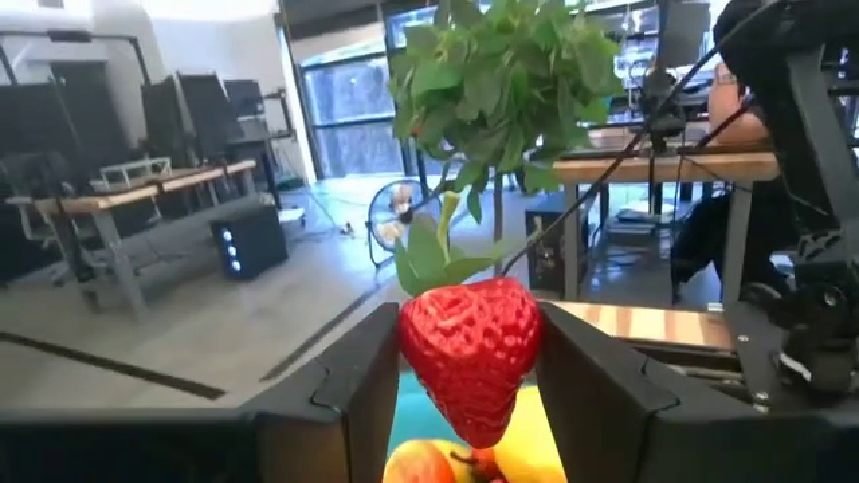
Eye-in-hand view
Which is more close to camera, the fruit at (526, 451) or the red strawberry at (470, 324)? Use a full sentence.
Comparing how far the fruit at (526, 451) and the red strawberry at (470, 324) are from the camera, the nearer is the red strawberry.
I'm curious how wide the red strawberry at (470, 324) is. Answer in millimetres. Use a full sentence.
From the image, the width of the red strawberry at (470, 324) is estimated at 28 mm.
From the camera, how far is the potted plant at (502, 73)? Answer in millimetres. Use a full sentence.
Seen from the camera, the potted plant at (502, 73) lies at a depth of 320 mm.
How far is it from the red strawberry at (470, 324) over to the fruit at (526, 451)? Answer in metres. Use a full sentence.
The fruit at (526, 451) lies at a distance from the red strawberry at (470, 324) of about 0.111 m.
